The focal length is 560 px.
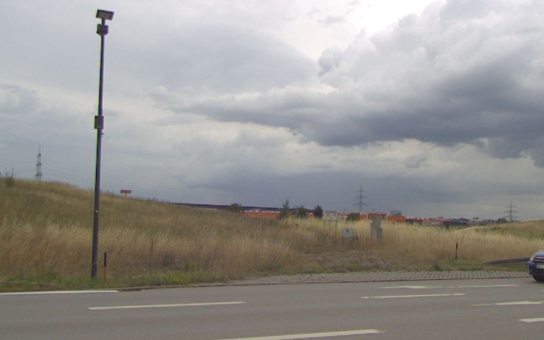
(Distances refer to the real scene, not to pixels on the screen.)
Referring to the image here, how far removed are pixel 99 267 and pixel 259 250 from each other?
6520 millimetres

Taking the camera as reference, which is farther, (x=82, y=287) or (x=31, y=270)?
(x=31, y=270)

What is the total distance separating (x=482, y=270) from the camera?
65.1 feet

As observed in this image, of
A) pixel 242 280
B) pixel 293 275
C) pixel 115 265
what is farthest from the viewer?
pixel 115 265

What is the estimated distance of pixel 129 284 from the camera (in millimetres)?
13779

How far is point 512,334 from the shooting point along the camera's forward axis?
7.79m

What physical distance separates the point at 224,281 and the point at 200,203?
1206 inches

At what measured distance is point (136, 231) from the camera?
79.8 ft

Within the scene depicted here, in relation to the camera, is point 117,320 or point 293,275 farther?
point 293,275

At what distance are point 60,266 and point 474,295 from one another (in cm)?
1158

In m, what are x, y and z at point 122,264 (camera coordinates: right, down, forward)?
(-4.82, 2.93, 17.77)

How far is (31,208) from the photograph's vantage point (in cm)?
2819

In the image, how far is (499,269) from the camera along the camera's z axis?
66.8ft

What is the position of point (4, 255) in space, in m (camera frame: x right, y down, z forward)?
(-8.36, 2.57, 17.18)

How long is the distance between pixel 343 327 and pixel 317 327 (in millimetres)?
379

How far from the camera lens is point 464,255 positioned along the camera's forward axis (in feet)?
81.6

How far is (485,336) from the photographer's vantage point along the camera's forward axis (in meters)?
7.61

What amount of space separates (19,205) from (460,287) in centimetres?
2299

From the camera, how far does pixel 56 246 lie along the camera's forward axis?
1845 centimetres

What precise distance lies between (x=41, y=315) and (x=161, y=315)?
1.93 m

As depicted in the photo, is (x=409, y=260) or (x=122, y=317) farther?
(x=409, y=260)

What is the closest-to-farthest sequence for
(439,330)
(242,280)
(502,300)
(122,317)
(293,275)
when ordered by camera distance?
(439,330), (122,317), (502,300), (242,280), (293,275)

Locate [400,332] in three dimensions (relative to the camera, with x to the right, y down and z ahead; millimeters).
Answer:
(1813, 2208, 7695)
